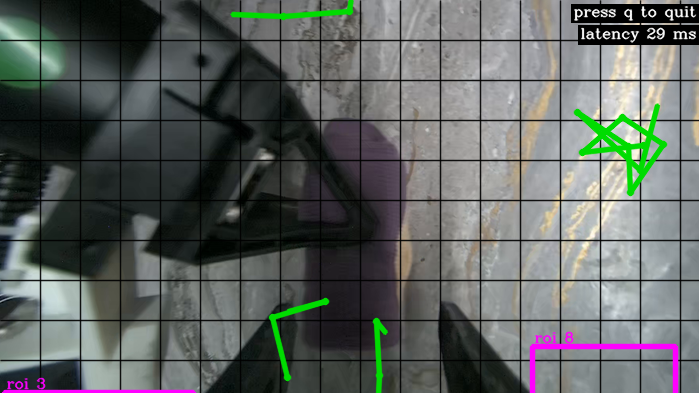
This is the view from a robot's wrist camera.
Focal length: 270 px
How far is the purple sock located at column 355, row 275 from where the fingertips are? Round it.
roughly 4 centimeters
